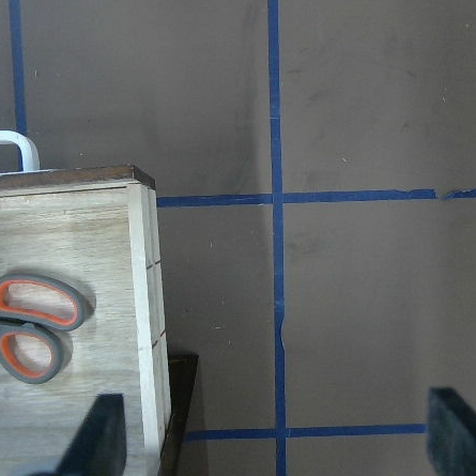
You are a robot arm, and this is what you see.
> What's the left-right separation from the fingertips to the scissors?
left 17.8 cm
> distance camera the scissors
approx. 36.1 cm
